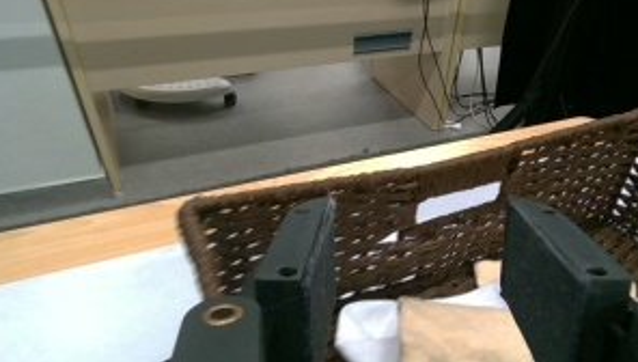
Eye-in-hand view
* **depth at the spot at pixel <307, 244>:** 8 centimeters
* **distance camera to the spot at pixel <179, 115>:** 196 centimeters
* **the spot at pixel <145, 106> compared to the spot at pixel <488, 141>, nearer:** The spot at pixel <488, 141>
